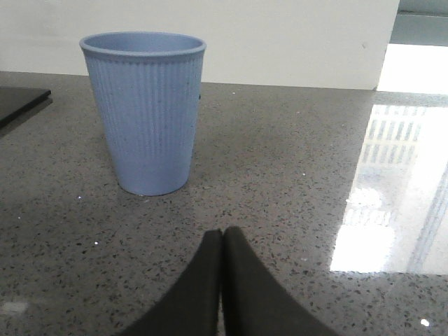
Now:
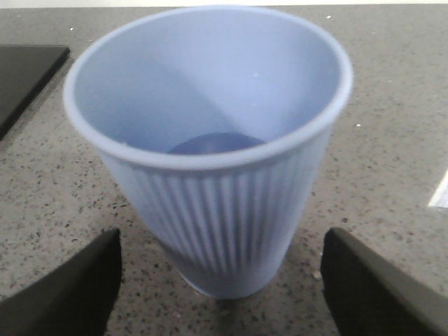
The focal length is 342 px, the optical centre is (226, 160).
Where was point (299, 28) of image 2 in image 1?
[189, 41]
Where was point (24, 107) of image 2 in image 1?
[15, 117]
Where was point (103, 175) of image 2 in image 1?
[71, 149]
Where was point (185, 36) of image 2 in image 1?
[135, 46]
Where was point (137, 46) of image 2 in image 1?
[111, 44]
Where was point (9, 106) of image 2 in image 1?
[4, 114]
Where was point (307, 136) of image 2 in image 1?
[178, 54]
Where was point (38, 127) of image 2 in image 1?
[24, 127]
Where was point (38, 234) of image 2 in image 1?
[23, 171]
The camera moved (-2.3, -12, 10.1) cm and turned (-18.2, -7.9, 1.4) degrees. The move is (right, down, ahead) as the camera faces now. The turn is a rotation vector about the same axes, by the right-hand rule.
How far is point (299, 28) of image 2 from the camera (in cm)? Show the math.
Match in image 1: (189, 41)
Lens distortion: small
Without the rotation = (189, 41) rotated by (18.2, 7.9, -1.4) degrees = (229, -99)
Disparity in y = -99 - 28 = -127 px
Pixels from centre = -99 - 160 = -259 px
Depth = (focal length * move down - pixels from centre * move ahead) / disparity = (342 * (-12) - (-259) * 10.1) / (-127) = (-4104 - (-2615.9)) / (-127) = -1488.1 / (-127) = 11.7 cm
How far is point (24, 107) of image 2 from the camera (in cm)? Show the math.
Match in image 1: (15, 117)
Lens distortion: small
Without the rotation = (15, 117) rotated by (18.2, 7.9, -1.4) degrees = (58, 11)
Disparity in y = 11 - 107 = -96 px
Pixels from centre = 11 - 160 = -149 px
Depth = (focal length * move down - pixels from centre * move ahead) / disparity = (342 * (-12) - (-149) * 10.1) / (-96) = (-4104 - (-1504.9)) / (-96) = -2599.1 / (-96) = 27.1 cm
